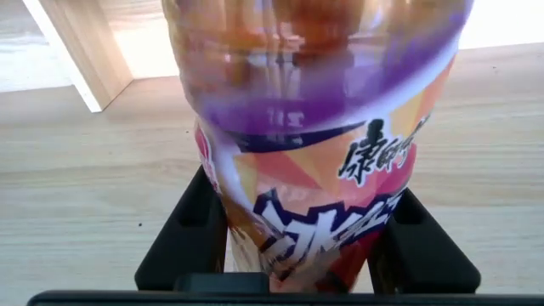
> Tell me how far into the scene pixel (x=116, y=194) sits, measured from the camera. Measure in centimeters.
26.7 cm
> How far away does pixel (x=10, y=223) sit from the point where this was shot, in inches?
10.0 in
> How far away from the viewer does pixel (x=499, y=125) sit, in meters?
0.271 m
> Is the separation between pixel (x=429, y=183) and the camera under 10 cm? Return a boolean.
False
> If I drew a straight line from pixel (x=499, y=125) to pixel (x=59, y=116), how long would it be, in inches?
22.1 in
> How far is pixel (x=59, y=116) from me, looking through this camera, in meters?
0.410 m
